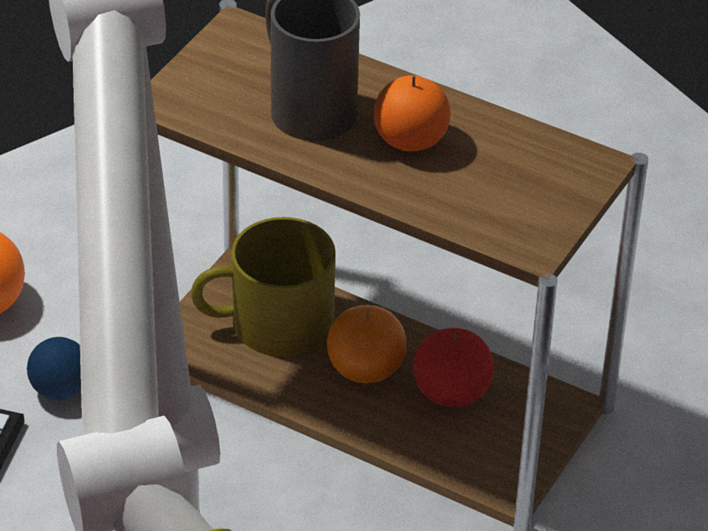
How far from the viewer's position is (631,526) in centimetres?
206.0

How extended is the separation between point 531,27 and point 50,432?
28.52 inches

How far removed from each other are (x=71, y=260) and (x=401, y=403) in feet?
1.161

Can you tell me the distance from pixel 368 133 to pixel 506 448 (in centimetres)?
31.5

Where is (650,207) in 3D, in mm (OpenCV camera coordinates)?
(281, -55, 2349)

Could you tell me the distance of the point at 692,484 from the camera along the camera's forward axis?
2096 mm

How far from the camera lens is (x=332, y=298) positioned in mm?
2177

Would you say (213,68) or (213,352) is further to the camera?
(213,352)

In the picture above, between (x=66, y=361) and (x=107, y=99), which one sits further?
(x=66, y=361)

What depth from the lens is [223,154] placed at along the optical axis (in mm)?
1958

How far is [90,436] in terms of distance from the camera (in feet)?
5.094

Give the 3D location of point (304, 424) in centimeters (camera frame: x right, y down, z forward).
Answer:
(-4.2, 13.6, 212.1)

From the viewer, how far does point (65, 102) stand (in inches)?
153.90

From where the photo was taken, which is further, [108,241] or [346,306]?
[346,306]

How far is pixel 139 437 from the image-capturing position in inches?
60.89

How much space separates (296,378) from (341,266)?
0.160 m

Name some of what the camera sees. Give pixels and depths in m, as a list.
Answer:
- mug [277, 307]: 2.137 m

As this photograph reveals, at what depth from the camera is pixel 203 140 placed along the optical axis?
1963 millimetres
